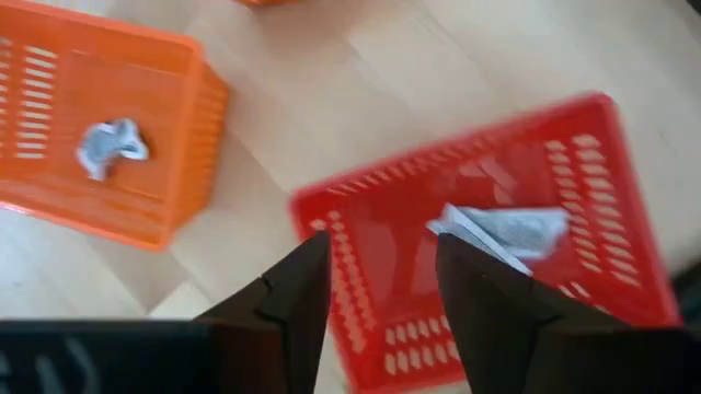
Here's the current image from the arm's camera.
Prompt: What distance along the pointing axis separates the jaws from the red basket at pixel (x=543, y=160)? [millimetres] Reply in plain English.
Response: The forward offset of the red basket at pixel (x=543, y=160) from the gripper's fingertips along the tool axis is 105 millimetres.

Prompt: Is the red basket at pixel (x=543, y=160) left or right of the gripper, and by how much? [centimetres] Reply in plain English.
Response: The lateral shift required before the jaws line up with the red basket at pixel (x=543, y=160) is 10.3 centimetres right.

